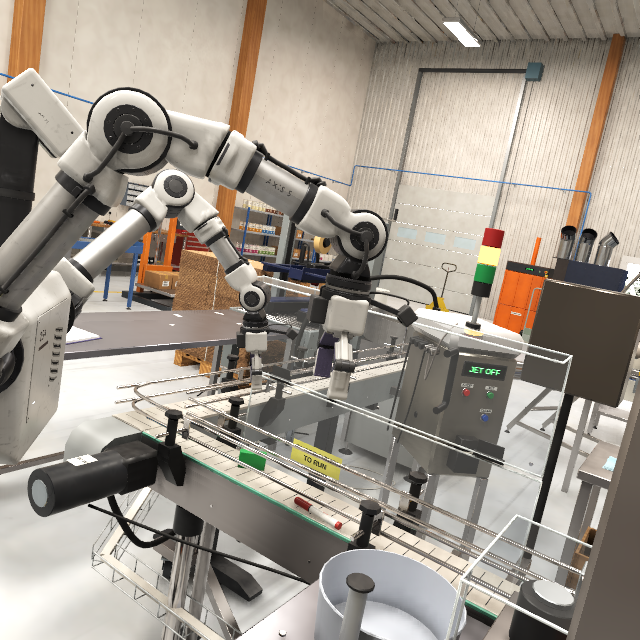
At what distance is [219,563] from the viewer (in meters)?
2.359

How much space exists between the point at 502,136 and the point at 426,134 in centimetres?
198.2

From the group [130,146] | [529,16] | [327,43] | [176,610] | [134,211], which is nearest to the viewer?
[130,146]

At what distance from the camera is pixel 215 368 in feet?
13.134

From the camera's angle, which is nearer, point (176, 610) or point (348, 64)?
point (176, 610)

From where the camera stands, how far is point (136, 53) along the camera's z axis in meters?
9.901

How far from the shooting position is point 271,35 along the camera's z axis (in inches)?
489.01

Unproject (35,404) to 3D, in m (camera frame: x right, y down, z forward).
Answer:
(-0.460, 0.137, 0.939)

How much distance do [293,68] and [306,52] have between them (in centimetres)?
60.3

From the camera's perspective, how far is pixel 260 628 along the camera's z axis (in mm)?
949

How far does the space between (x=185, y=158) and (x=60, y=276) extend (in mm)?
533

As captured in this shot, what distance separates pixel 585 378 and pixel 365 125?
15520mm

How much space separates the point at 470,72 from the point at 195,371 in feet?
39.710

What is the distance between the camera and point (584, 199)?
12837 millimetres

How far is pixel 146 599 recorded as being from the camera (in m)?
2.158

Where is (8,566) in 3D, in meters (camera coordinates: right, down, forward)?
(-1.179, 0.933, 2.197)

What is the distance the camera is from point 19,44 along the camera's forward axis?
811.8cm

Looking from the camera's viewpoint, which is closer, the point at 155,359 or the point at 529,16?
the point at 155,359

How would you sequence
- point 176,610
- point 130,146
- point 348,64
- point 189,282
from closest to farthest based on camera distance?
point 130,146
point 176,610
point 189,282
point 348,64

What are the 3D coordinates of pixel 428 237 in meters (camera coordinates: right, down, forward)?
(2.795, -2.125, 14.949)

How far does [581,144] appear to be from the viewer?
12981 mm

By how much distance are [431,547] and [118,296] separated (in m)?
7.562
